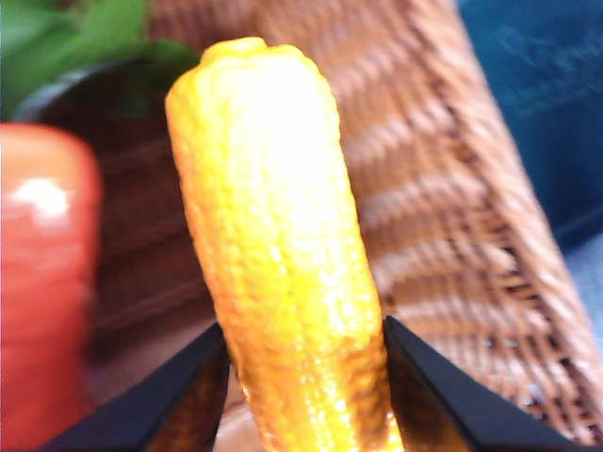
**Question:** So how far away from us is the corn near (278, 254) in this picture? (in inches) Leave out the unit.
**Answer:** 3.7

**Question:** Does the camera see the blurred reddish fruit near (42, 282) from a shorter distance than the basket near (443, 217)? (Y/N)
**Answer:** Y.

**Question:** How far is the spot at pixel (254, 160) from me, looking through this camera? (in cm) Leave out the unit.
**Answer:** 9.1

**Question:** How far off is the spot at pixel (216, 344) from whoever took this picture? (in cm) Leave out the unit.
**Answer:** 10.4

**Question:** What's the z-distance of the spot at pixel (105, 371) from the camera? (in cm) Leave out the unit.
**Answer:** 13.1

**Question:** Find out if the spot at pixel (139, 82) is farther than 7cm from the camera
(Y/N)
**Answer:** Y.

